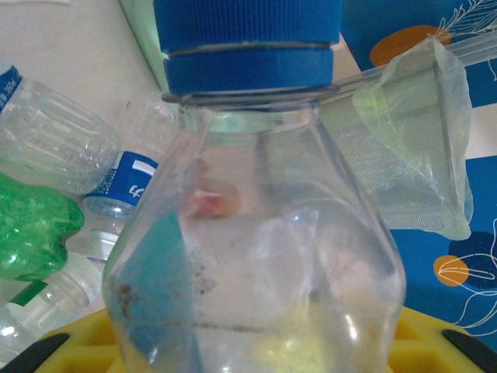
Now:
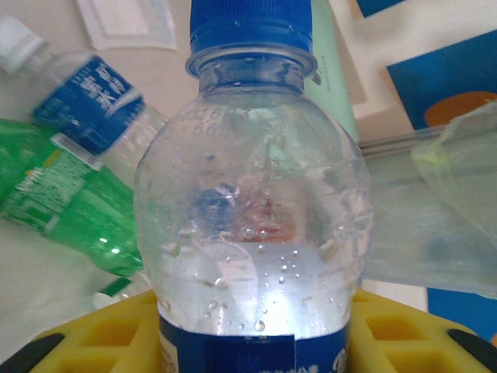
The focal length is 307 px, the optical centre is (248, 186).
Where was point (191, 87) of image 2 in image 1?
[97, 49]
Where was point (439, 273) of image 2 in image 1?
[385, 216]
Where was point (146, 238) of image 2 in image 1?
moved
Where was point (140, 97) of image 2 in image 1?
[12, 69]
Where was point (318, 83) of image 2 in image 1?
hidden
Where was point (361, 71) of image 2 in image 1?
hidden
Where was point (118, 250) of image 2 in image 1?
[15, 259]
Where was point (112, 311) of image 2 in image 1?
on the gripper
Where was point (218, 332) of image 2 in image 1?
out of view
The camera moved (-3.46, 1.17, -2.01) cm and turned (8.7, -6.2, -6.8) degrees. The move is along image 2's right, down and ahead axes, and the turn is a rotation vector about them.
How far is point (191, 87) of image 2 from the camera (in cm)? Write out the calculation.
In image 1: (97, 49)
Lens distortion: small
Without the rotation = (97, 49) rotated by (-8.7, 6.2, 6.8) degrees = (156, 93)
Disparity in x = 156 - 191 = -35 px
Pixels from centre = 156 - 248 = -92 px
Depth = (focal length · move right - pixels from centre · move ahead) / disparity = (307 · (-3.46) - (-92) · (-2.01)) / (-35) = (-1062.22 - 184.92) / (-35) = -1247.14 / (-35) = 35.6 cm
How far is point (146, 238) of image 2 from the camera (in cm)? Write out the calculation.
In image 1: it moved, so can't triangulate
Depth ≈ 6.9 cm
